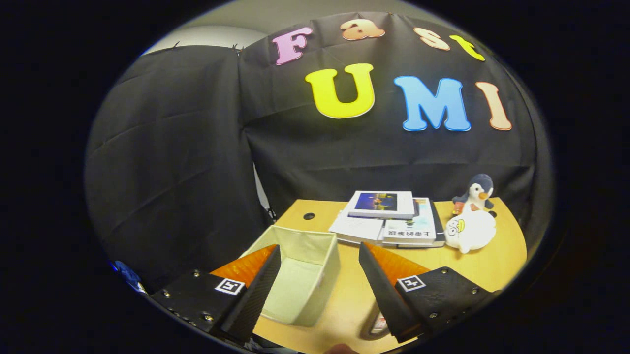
what depth is the surface at (317, 234) at
about 36.6 centimetres

Given the surface at (400, 212) and the surface at (256, 165), return the one farther from the camera.
the surface at (256, 165)

What's the straight distance from the surface at (296, 244) over to the surface at (296, 129)?
about 67.5 centimetres

Along the viewing direction, how far away is the surface at (297, 101)?
about 75.1 centimetres

is the camera less than 32 centimetres away from the surface at (296, 244)
no

